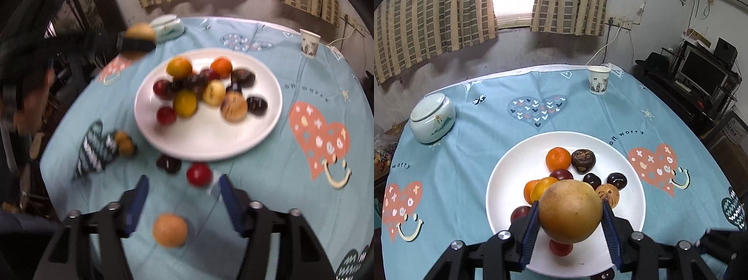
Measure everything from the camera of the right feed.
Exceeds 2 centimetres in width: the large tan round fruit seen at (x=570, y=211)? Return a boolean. true
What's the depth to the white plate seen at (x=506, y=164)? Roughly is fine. 27 centimetres
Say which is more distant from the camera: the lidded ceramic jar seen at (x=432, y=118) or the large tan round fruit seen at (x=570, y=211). the lidded ceramic jar
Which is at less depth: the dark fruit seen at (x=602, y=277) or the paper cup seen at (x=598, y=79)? the dark fruit
